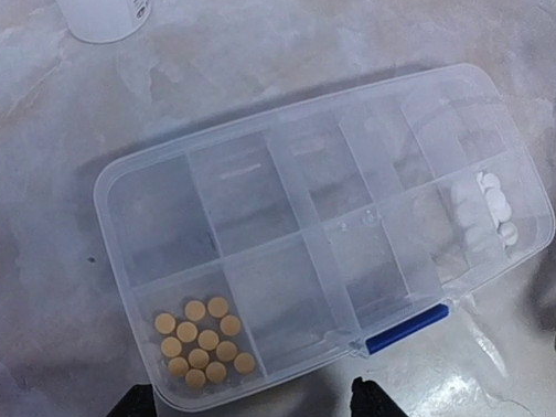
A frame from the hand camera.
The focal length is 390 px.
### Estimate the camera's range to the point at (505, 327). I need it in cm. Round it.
The depth is 12 cm.

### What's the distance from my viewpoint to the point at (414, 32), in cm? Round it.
14 cm, roughly.

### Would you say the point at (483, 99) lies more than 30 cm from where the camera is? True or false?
False.

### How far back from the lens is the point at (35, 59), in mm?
Estimated at 121 mm.

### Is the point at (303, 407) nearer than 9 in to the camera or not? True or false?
True.

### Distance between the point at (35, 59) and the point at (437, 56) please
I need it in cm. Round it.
I'd say 16 cm.

